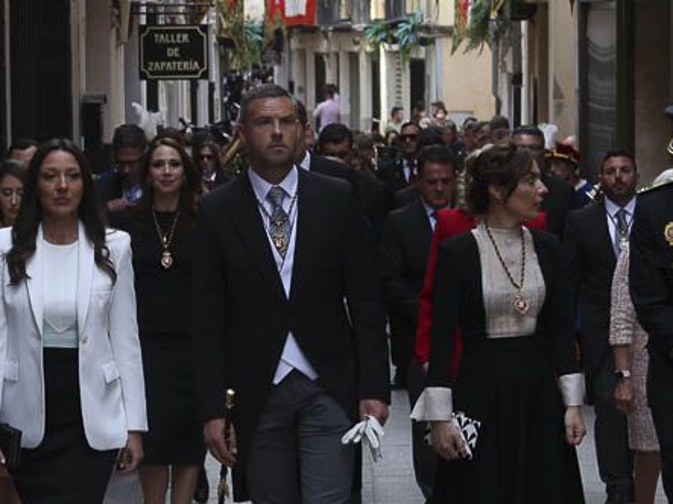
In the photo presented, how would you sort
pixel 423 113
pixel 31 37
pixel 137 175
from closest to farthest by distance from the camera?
pixel 137 175 < pixel 31 37 < pixel 423 113

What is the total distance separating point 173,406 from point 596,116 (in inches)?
554

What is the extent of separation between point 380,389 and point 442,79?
3785 centimetres

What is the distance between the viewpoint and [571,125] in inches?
1009

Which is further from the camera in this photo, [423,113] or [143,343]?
[423,113]

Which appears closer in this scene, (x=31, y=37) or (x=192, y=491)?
(x=192, y=491)

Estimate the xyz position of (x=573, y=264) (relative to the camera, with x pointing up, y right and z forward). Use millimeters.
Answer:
(-46, 846, 8176)

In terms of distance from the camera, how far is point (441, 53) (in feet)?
149

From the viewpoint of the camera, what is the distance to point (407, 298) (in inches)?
415

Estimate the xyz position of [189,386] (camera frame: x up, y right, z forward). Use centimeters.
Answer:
(-62, -68, 1048)

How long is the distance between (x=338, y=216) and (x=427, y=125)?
72.7 feet

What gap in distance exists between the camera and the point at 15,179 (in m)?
10.6

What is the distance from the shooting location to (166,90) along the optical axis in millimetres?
37533

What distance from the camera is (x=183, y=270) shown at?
10519 millimetres

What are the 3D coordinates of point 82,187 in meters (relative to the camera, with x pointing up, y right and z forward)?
(0.22, -0.88, 7.86)

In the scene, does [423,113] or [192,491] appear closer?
[192,491]

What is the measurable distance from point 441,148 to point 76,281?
4.75 metres

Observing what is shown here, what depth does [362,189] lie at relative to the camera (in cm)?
1252

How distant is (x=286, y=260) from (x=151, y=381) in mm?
2711

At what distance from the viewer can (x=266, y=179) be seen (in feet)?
26.1

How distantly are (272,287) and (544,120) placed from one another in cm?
2074

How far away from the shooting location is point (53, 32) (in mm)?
20225

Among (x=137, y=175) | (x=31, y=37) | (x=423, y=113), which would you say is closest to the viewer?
(x=137, y=175)
